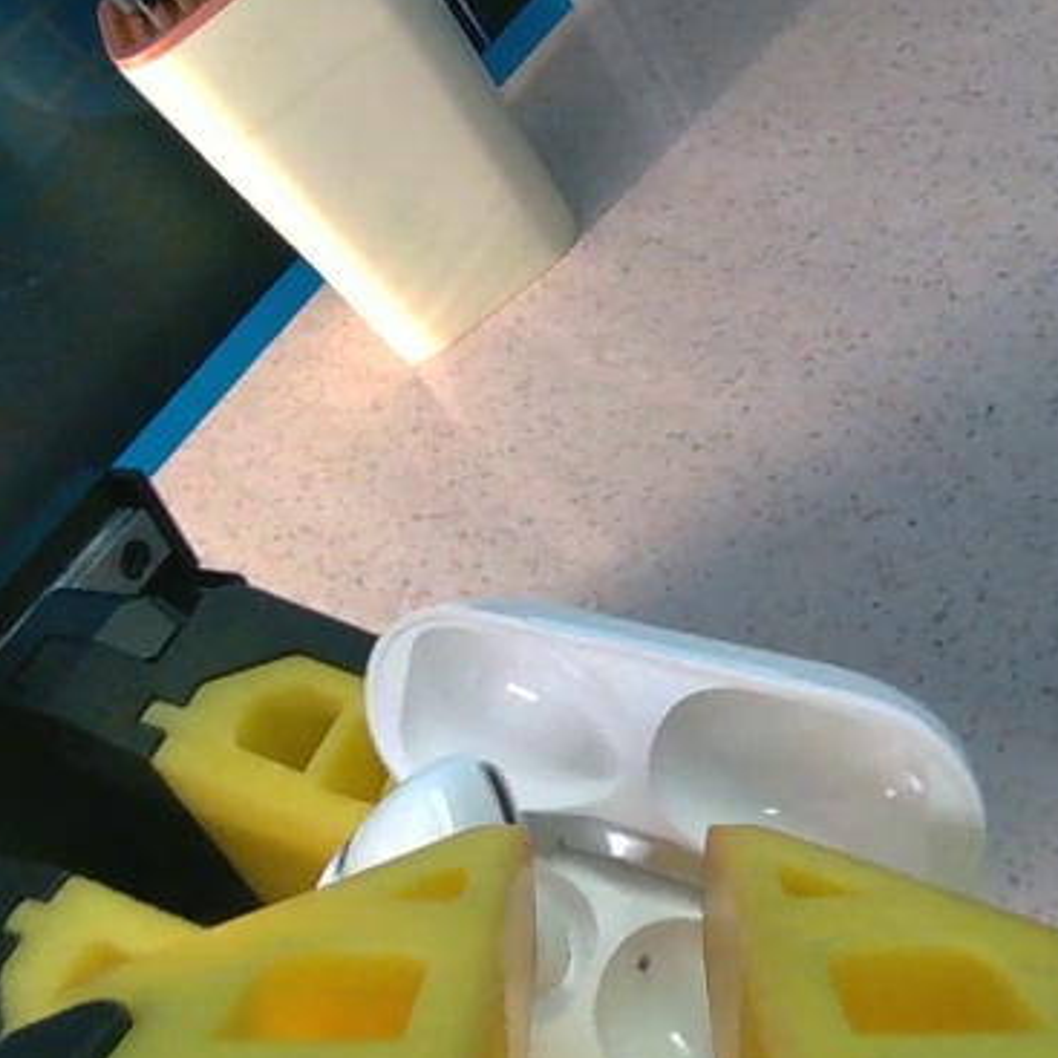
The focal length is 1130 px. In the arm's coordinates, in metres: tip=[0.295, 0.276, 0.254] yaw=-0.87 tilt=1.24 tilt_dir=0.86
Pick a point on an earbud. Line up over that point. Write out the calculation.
Earbud: at (430, 805)
Spot straight below the gripper: (669, 924)
Error right in the picture: about -0.016 m
Error up in the picture: about 0.008 m
Picture right, in the arm's axes = (cos(yaw), sin(yaw)) = (cos(-0.87), sin(-0.87)) = (0.645, -0.764)
Picture up, in the arm's axes = (-sin(yaw), cos(yaw)) = (0.764, 0.645)
Move = error right * picture right + error up * picture up = -0.016 * (0.645, -0.764) + 0.008 * (0.764, 0.645) = (-0.004, 0.017) m
New position = tip + move = (0.295, 0.276) + (-0.004, 0.017) = (0.291, 0.293) m
Length of the move = sqrt((-0.004)^2 + 0.017^2) = 0.017 m
Lined up to begin with (within 0.02 m)? 0.017 < 0.02, so yes
